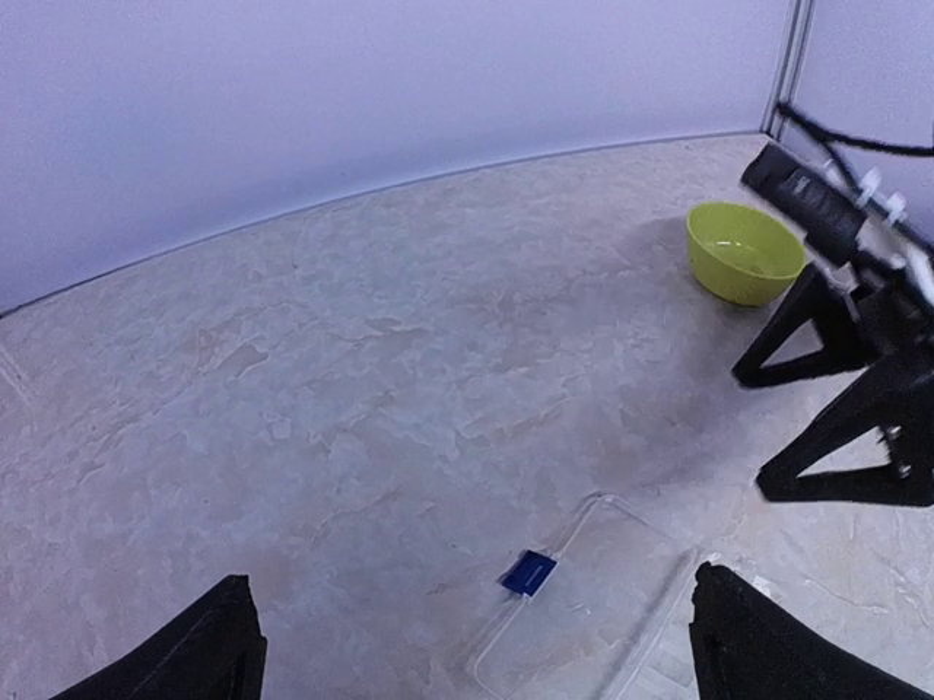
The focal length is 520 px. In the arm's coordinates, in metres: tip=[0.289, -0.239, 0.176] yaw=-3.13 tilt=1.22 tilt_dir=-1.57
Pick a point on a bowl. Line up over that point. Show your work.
Bowl: at (745, 254)
Where the gripper would land: (472, 692)
Error right in the picture ≈ 0.259 m
Error up in the picture ≈ 0.328 m
Picture right, in the arm's axes = (cos(yaw), sin(yaw)) = (cos(-3.13), sin(-3.13)) = (-1.000, -0.012)
Picture up, in the arm's axes = (-sin(yaw), cos(yaw)) = (0.012, -1.000)
Move = error right × picture right + error up × picture up = 0.259 × (-1.000, -0.012) + 0.328 × (0.012, -1.000) = (-0.255, -0.331) m
New position = tip + move = (0.289, -0.239) + (-0.255, -0.331) = (0.034, -0.570) m
Length of the move = √((-0.255)² + (-0.331)²) = 0.418 m
Already lined up (within 0.02 m)? 0.418 ≥ 0.02, so no
